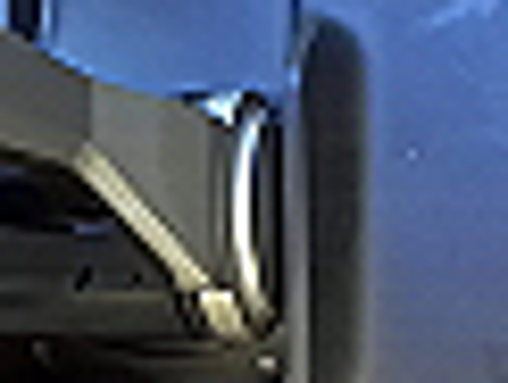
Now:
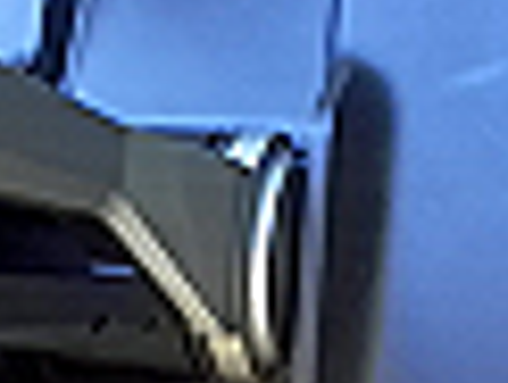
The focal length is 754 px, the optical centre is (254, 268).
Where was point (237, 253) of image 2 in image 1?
[219, 210]
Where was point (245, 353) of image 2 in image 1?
[236, 307]
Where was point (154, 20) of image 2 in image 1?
[116, 1]
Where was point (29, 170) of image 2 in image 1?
out of view
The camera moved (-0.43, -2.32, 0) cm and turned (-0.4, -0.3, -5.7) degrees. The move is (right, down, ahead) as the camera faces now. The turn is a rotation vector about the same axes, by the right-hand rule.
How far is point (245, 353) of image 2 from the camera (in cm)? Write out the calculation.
Match in image 1: (236, 307)
Lens distortion: small
Without the rotation = (236, 307) rotated by (0.4, 0.3, 5.7) degrees = (236, 300)
Disparity in y = 300 - 353 = -53 px
Pixels from centre = 300 - 268 = 32 px
Depth = (focal length × move down - pixels from centre × move ahead) / disparity = (754 × (-2.32) - 32 × 0) / (-53) = (-1749.28 - 0) / (-53) = -1749.28 / (-53) = 33.0 cm
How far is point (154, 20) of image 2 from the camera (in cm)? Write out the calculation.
Match in image 1: (116, 1)
Lens distortion: small
Without the rotation = (116, 1) rotated by (0.4, 0.3, 5.7) degrees = (147, -17)
Disparity in y = -17 - 20 = -37 px
Pixels from centre = -17 - 268 = -285 px
Depth = (focal length × move down - pixels from centre × move ahead) / disparity = (754 × (-2.32) - (-285) × 0) / (-37) = (-1749.28 - 0) / (-37) = -1749.28 / (-37) = 47.3 cm
